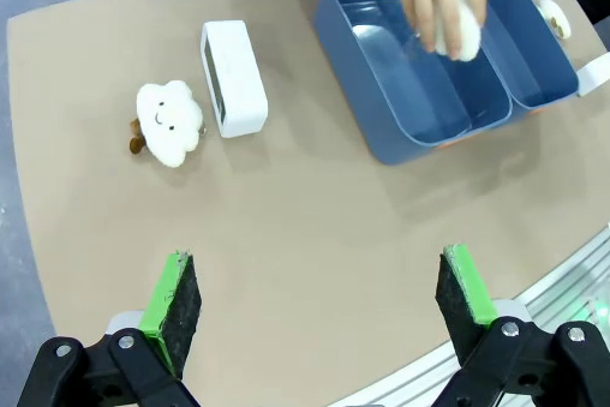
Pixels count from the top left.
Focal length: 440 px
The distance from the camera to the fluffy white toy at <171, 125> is four hundred fifty-five millimetres.
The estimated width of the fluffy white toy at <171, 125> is seventy-four millimetres.
